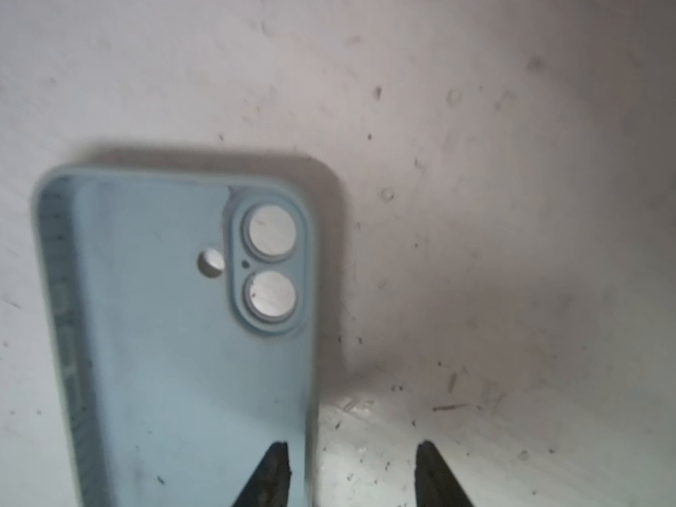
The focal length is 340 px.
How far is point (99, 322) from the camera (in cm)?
10.2
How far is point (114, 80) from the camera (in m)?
0.09
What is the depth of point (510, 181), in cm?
9.4
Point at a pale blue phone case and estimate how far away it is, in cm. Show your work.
Location: (189, 380)
Edge pixels: (58, 369), (313, 369)
Apparent span = 313 - 58 = 255 px
True span ≈ 7.6 cm
Distance = focal length · true span / apparent span = 340 · 7.6 / 255 = 10.1 cm
